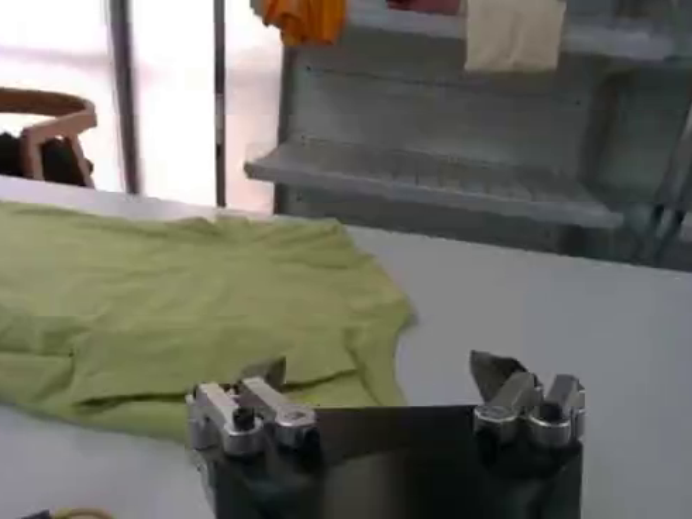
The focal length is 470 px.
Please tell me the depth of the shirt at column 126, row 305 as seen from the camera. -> Approx. 368mm.
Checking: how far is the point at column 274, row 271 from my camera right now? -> Approx. 447mm.
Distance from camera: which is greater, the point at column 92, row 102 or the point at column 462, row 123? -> The point at column 92, row 102.
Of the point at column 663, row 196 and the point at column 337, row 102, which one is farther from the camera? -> The point at column 337, row 102.
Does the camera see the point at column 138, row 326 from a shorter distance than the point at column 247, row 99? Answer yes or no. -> Yes.
